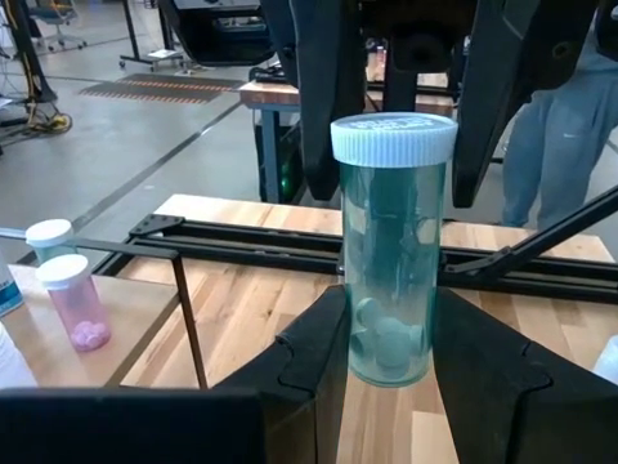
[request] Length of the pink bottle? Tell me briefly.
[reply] The longest measurement of the pink bottle is around 64 millimetres.
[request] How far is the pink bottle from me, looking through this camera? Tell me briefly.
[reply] The distance between the lens and the pink bottle is 246 millimetres.
